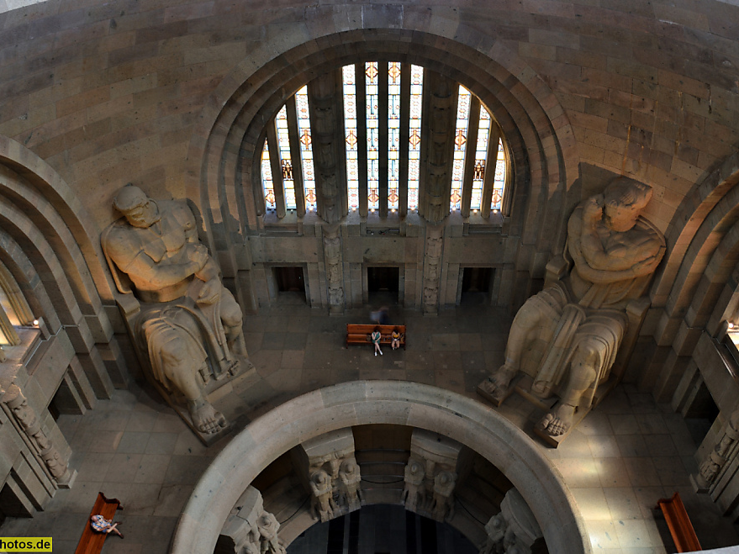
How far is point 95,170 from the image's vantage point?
368 inches

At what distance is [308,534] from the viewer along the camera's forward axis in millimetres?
11863

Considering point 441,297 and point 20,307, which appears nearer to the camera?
point 20,307

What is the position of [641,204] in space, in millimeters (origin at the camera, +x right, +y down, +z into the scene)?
(4130, -1096, 9188)

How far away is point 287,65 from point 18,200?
14.7 ft

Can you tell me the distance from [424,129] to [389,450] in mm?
5913

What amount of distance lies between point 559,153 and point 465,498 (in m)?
6.26

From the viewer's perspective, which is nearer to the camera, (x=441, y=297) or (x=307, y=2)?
(x=307, y=2)

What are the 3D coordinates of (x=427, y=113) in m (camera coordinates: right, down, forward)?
(1.05, -2.95, 11.02)

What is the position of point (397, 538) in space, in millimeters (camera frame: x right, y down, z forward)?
(533, 4983, 11700)

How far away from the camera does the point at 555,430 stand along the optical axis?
10089mm

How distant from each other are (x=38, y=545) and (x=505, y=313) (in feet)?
30.0

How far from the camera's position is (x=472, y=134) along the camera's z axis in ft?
37.0

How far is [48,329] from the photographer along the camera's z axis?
32.4ft

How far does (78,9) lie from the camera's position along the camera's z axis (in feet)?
28.7

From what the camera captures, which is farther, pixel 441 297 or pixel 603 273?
pixel 441 297

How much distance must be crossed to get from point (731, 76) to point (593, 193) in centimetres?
275

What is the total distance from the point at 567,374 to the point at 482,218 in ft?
11.4

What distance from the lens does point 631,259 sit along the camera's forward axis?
942 centimetres

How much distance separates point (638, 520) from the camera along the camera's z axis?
9221 mm

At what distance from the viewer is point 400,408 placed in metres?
10.0
